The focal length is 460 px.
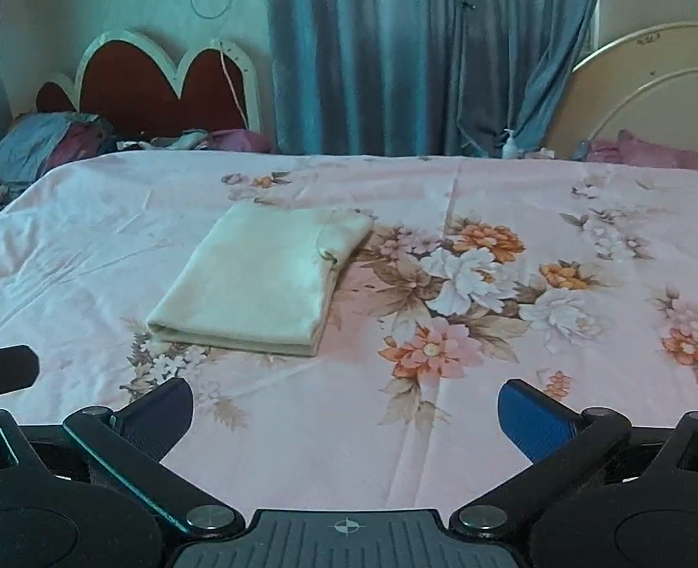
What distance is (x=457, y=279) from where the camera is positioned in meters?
0.48

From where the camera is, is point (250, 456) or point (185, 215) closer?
point (250, 456)

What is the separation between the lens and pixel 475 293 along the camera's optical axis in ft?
1.51

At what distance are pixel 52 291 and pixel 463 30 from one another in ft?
5.38

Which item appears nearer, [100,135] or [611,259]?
[611,259]

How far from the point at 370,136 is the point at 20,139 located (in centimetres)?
163.7

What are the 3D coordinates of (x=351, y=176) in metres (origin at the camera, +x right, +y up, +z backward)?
(0.005, 0.173, -0.734)

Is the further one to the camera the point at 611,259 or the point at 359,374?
the point at 611,259

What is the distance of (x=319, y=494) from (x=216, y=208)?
49.4 centimetres

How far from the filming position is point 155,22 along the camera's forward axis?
1727 mm

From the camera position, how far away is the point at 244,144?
186.2 centimetres

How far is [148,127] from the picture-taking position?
198.0cm

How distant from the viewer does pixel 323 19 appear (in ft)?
5.24

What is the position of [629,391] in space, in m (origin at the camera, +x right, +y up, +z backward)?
(0.233, -0.091, -0.328)

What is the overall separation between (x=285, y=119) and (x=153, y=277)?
1.52 metres

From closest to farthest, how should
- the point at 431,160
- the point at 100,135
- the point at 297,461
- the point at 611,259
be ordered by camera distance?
the point at 297,461, the point at 611,259, the point at 431,160, the point at 100,135

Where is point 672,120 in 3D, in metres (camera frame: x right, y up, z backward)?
(1.370, 0.676, -1.511)

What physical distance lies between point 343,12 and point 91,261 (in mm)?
1483

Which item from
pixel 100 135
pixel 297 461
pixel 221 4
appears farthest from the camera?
pixel 100 135

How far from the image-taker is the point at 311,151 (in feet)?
6.27

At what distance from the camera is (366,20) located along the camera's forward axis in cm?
159.5

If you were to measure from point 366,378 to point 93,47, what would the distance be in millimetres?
2253

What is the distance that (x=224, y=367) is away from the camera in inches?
15.08
